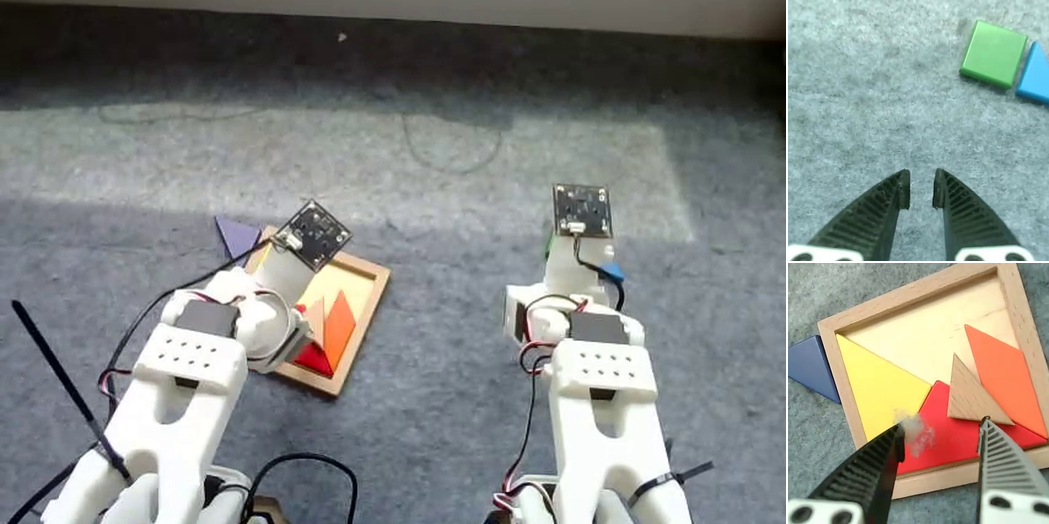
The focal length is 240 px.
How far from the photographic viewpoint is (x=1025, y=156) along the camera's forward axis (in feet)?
0.520

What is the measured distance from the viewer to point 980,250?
2.83 inches

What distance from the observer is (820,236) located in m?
0.084

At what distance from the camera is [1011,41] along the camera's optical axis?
0.159 m

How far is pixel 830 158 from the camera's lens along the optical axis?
0.165m

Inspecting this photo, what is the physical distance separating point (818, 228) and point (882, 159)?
0.198ft

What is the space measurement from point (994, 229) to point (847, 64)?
13.9cm

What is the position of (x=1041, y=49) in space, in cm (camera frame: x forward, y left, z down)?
(16.2, -8.2, -5.4)

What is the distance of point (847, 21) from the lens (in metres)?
0.173

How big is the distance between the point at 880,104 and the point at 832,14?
0.239 ft

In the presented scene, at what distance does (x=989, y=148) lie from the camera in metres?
0.160

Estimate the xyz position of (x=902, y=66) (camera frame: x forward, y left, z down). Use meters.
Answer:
(0.168, 0.011, -0.044)

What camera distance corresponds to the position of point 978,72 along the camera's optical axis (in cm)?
15.8

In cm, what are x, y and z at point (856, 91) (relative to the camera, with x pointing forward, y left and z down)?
(16.8, 4.2, -2.6)

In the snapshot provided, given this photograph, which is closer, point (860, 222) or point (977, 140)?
point (860, 222)

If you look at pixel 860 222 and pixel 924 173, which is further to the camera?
pixel 924 173

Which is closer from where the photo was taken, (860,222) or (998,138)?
(860,222)

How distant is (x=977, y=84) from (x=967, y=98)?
0.039 feet

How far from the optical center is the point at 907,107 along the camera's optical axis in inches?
6.52

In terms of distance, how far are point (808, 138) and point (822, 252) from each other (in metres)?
0.108

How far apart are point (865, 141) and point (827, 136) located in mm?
26
